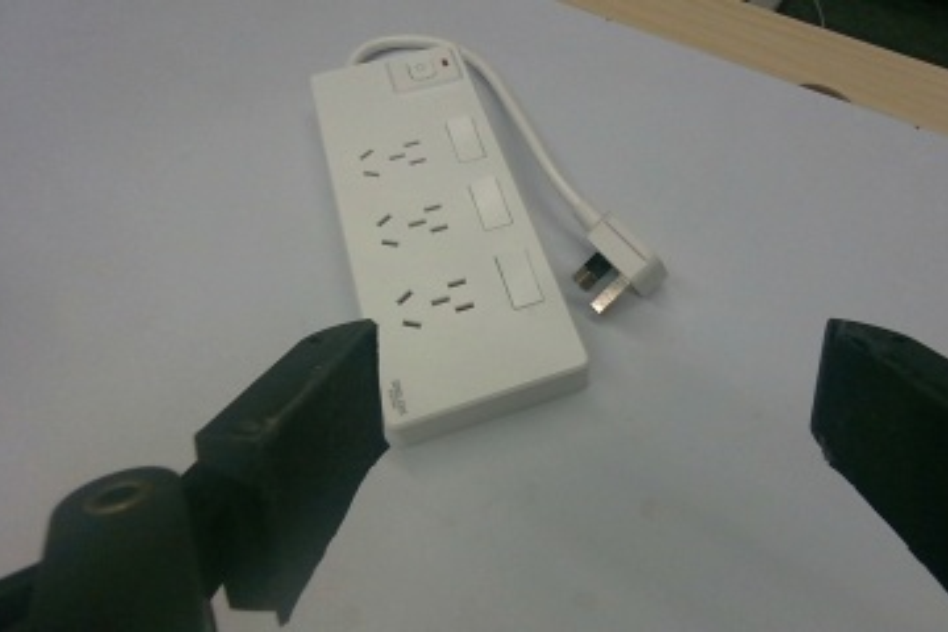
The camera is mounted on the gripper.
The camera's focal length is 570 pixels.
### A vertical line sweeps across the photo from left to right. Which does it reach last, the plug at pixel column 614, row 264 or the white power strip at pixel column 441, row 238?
The plug

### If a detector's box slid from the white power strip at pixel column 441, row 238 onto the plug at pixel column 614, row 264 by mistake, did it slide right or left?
Right

